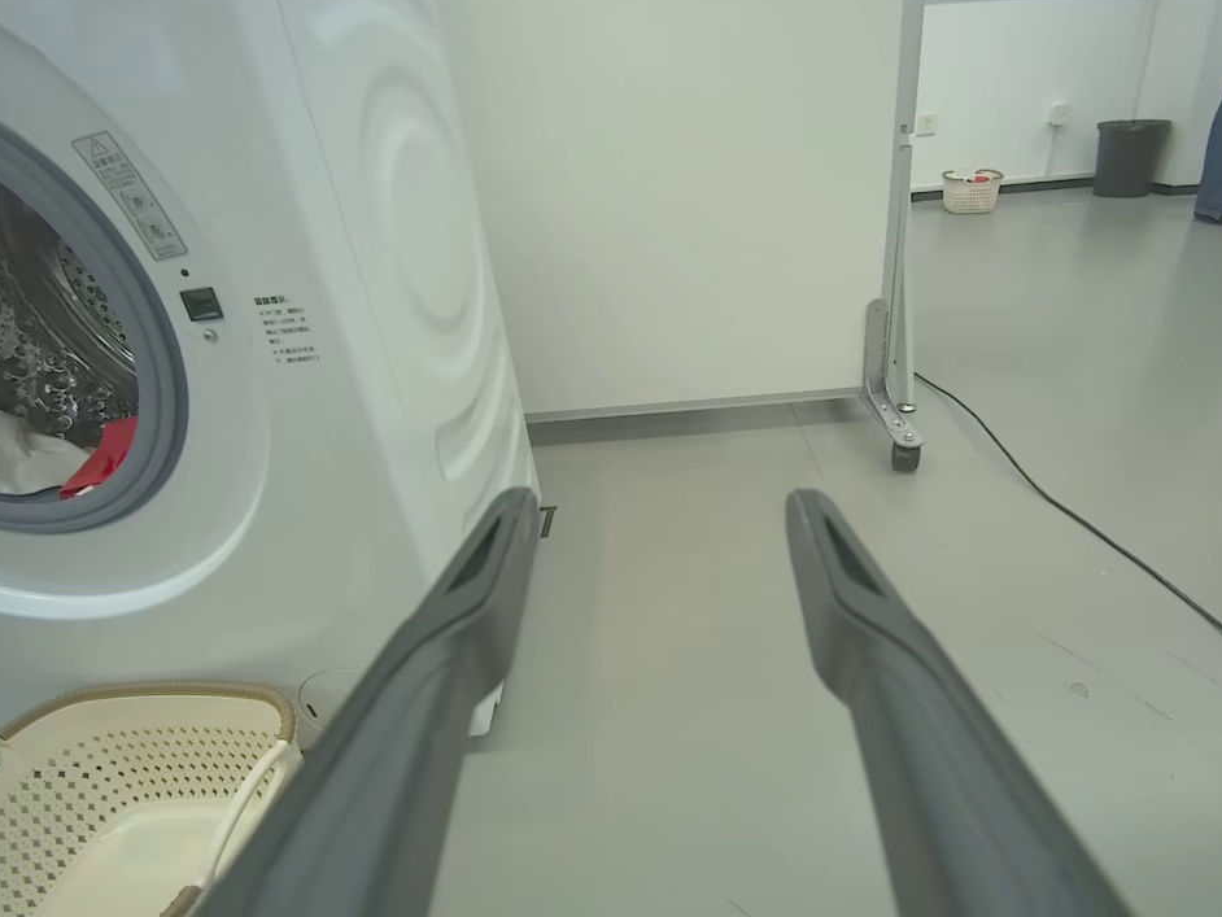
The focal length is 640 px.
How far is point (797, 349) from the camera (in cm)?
115.0
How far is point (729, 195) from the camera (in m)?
1.014
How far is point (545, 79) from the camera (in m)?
0.931
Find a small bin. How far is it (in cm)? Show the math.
Position in the image: (1130, 157)
Edge pixels: (1096, 154), (1158, 160)
Size in pixels = √((1158 − 1096)² + (160 − 154)²) = 62 px
Actual size ≈ 27.0 cm
Depth = focal length × actual size / size in pixels = 640 × 27.0 / 62 = 278.7 cm
